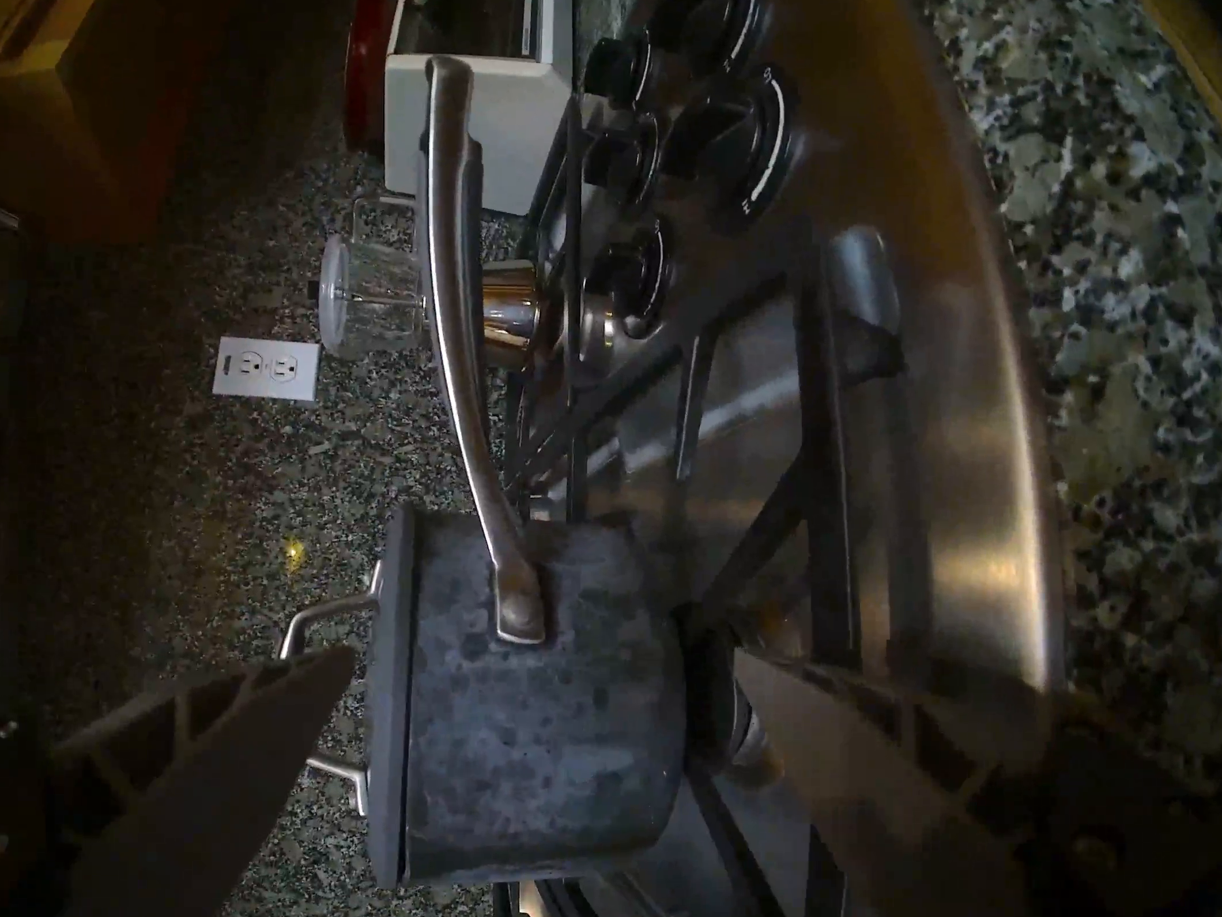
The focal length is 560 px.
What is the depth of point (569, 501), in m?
0.370
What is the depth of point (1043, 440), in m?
0.102
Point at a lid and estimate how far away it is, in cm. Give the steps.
Location: (335, 254)
Edges: (329, 352), (336, 234)
Apparent size = sqrt((336 - 329)**2 + (352 - 234)**2) = 118 px
Real size ~ 9.5 cm
Depth = focal length * real size / apparent size = 560 * 9.5 / 118 = 45.1 cm
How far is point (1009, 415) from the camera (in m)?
0.108
